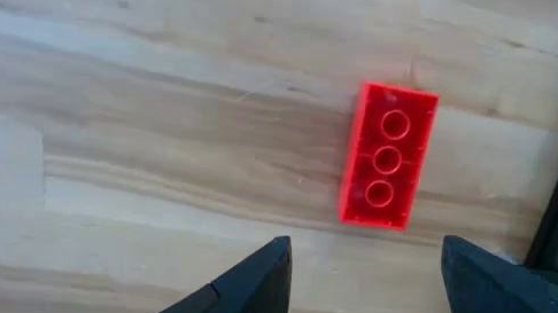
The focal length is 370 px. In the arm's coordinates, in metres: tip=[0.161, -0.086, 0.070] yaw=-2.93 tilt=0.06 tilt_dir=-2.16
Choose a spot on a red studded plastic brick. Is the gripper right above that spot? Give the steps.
Red studded plastic brick: pixel (395, 110)
Where the gripper would land: (353, 184)
Gap right in the image ~ 0.017 m
Gap up in the image ~ 0.033 m
Image right, in the arm's axes = (cos(yaw), sin(yaw)) = (cos(-2.93), sin(-2.93)) = (-0.978, -0.210)
Image up, in the arm's axes = (-sin(yaw), cos(yaw)) = (0.210, -0.978)
Move = gap right * image right + gap up * image up = 0.017 * (-0.978, -0.210) + 0.033 * (0.210, -0.978) = (-0.010, -0.036) m
New position = tip + move = (0.161, -0.086) + (-0.010, -0.036) = (0.151, -0.122) m
Length of the move = sqrt((-0.010)**2 + (-0.036)**2) = 0.037 m
Lined up (within 0.02 m)? 0.037 >= 0.02, so no
